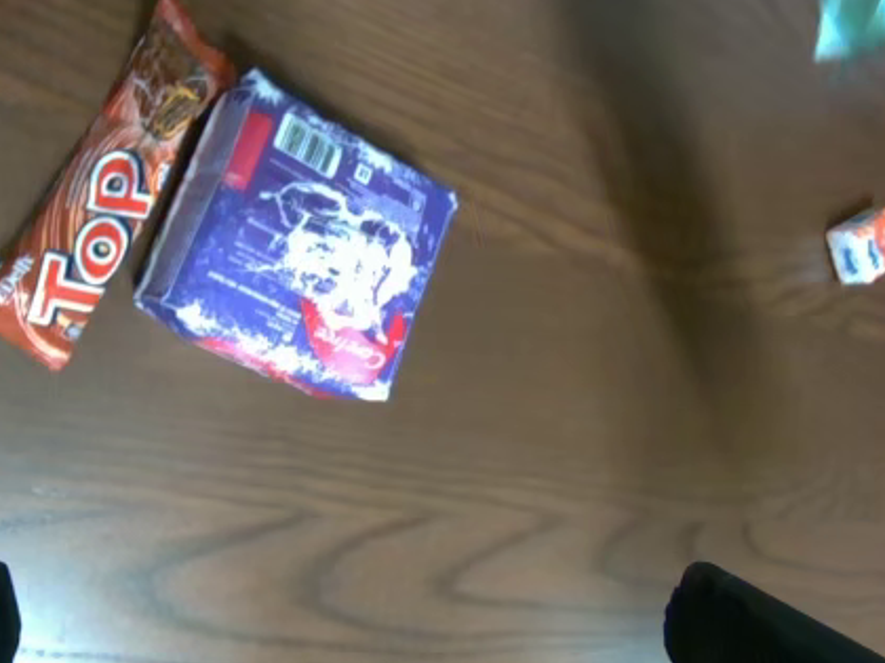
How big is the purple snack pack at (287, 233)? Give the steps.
Physical span: about 12.8 cm
Edges: (182, 187), (423, 293)
Span in the image = sqrt((423 - 182)^2 + (293 - 187)^2) = 263 px
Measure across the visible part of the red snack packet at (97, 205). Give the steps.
Physical span: about 17.1 cm
Edges: (12, 342), (202, 38)
Span in the image = sqrt((202 - 12)^2 + (342 - 38)^2) = 358 px
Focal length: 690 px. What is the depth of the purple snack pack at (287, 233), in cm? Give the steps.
Distance = focal length * physical span / span in the image = 690 * 12.8 / 263 = 33.6 cm
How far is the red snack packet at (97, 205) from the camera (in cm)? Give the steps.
Distance = focal length * physical span / span in the image = 690 * 17.1 / 358 = 33.0 cm
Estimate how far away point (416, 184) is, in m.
0.350
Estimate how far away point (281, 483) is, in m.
0.383
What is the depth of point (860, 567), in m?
0.664
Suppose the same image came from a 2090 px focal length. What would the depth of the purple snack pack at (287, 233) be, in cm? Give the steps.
Distance = focal length * physical span / span in the image = 2090 * 12.8 / 263 = 101.7 cm
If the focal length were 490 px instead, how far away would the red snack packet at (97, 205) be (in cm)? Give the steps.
Distance = focal length * physical span / span in the image = 490 * 17.1 / 358 = 23.4 cm
